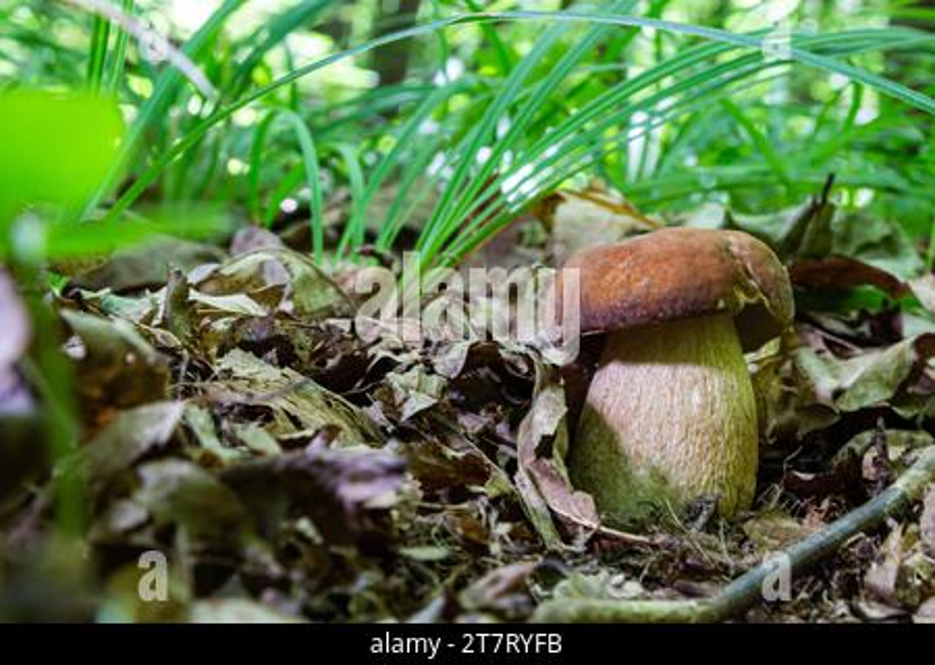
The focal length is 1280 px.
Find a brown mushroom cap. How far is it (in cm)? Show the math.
Location: (684, 283)
Opposite edges: (566, 267), (790, 287)
Size in pixels = sqrt((790 - 566)^2 + (287 - 267)^2) = 225 px
Actual size ≈ 8.7 cm
Depth = focal length * actual size / size in pixels = 1280 * 8.7 / 225 = 49.5 cm
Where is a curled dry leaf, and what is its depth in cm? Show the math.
Location: (325, 491)
Opposite edges: (221, 476), (397, 497)
Size in pixels = sqrt((397 - 221)^2 + (497 - 476)^2) = 177 px
Actual size ≈ 4.8 cm
Depth = focal length * actual size / size in pixels = 1280 * 4.8 / 177 = 34.7 cm
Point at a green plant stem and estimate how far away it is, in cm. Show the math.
Location: (55, 408)
Opposite edges: (32, 269), (75, 537)
Size in pixels = sqrt((75 - 32)^2 + (537 - 269)^2) = 271 px
Actual size ≈ 6.6 cm
Depth = focal length * actual size / size in pixels = 1280 * 6.6 / 271 = 31.2 cm
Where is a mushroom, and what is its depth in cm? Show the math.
Location: (674, 368)
Opposite edges: (643, 518), (699, 229)
Size in pixels = sqrt((699 - 643)^2 + (518 - 229)^2) = 294 px
Actual size ≈ 11.9 cm
Depth = focal length * actual size / size in pixels = 1280 * 11.9 / 294 = 51.8 cm
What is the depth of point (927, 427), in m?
0.593
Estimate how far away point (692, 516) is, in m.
0.497
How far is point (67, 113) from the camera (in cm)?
24.6
